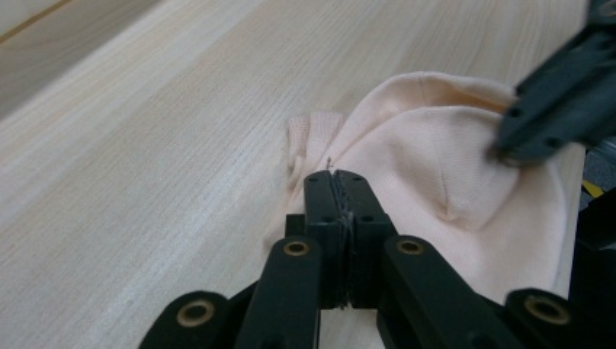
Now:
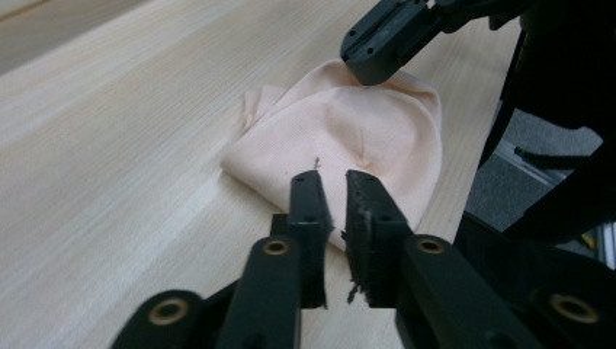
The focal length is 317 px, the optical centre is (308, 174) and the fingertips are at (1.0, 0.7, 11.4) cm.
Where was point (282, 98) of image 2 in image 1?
[338, 133]
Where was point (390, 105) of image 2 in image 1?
[477, 131]
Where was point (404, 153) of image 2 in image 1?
[505, 196]
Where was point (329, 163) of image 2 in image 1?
[402, 219]
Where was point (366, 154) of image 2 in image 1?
[452, 207]
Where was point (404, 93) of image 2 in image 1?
[489, 110]
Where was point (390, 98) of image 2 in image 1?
[475, 120]
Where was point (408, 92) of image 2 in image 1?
[493, 107]
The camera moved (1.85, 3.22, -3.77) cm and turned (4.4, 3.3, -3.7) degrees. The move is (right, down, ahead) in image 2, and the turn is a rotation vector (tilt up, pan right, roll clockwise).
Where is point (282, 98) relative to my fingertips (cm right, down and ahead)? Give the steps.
Same point in image 1: (338, 133)
Lens distortion: small
Without the rotation = (338, 133) rotated by (-4.4, -3.3, 3.7) degrees = (321, 159)
Disparity in y = 159 − 98 = 61 px
Pixels from centre = 159 − 174 = -15 px
Depth = (focal length × move down − pixels from centre × move ahead) / disparity = (317 × 3.22 − (-15) × (-3.77)) / 61 = (1020.74 − 56.55) / 61 = 964.19 / 61 = 15.8 cm
Right of the camera = (x − centre x) × depth / focal length = (282 − 308) × 15.8 / 317 = -1.3 cm
Down from the camera = (y − centre y) × depth / focal length = (98 − 174) × 15.8 / 317 = -3.8 cm
Offset = (right, down, depth) − fingertips = (-1.3, -3.8, 15.8) − (1.0, 0.7, 11.4) = (-2.3, -4.5, 4.4) cm
Between the fingers? no
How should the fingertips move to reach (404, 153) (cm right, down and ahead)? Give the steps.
Same point in image 1: (505, 196)
Lens distortion: small
Without the rotation = (505, 196) rotated by (-4.4, -3.3, 3.7) degrees = (480, 231)
Disparity in y = 231 − 153 = 78 px
Pixels from centre = 231 − 174 = 57 px
Depth = (focal length × move down − pixels from centre × move ahead) / disparity = (317 × 3.22 − 57 × (-3.77)) / 78 = (1020.74 − (-214.89)) / 78 = 1235.63 / 78 = 15.8 cm
Right of the camera = (x − centre x) × depth / focal length = (404 − 308) × 15.8 / 317 = 4.8 cm
Down from the camera = (y − centre y) × depth / focal length = (153 − 174) × 15.8 / 317 = -1.0 cm
Offset = (right, down, depth) − fingertips = (4.8, -1.0, 15.8) − (1.0, 0.7, 11.4) = (3.8, -1.7, 4.4) cm
Between the fingers? no
